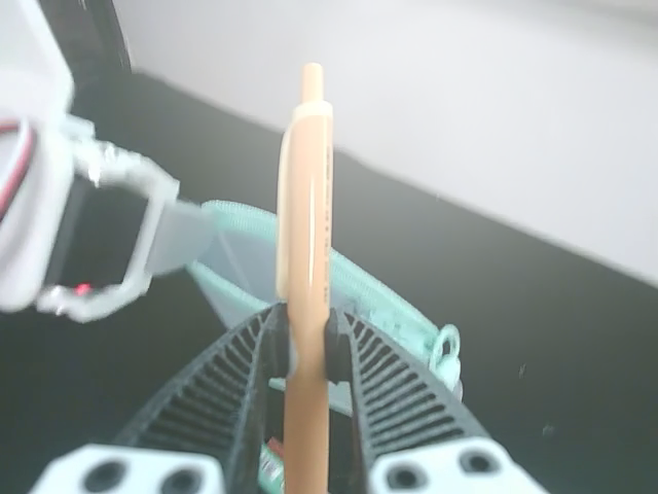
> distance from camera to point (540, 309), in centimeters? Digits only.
45.4
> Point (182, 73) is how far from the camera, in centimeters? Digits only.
60.2
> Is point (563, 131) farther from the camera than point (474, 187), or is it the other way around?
point (474, 187)
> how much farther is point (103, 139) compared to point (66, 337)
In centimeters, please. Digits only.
15.5
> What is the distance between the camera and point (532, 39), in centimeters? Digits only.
37.5
